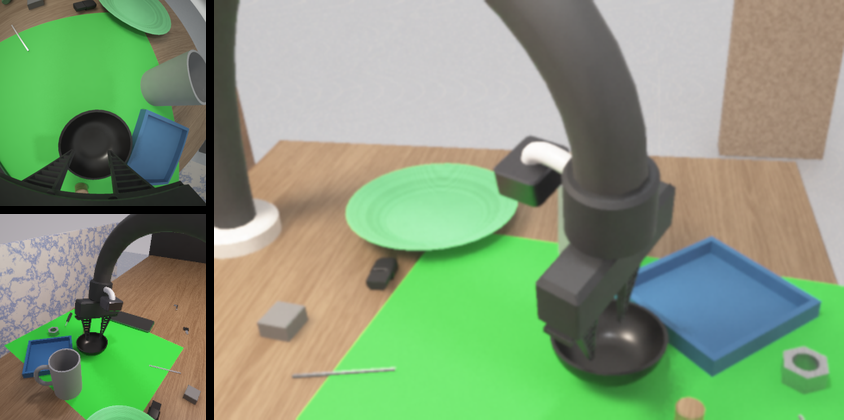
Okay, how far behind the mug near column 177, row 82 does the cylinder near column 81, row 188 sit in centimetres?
3.0
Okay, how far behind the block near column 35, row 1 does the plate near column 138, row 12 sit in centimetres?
6.3
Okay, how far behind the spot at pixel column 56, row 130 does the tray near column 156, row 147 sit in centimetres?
3.5
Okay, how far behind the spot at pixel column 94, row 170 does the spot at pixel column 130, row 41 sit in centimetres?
4.3
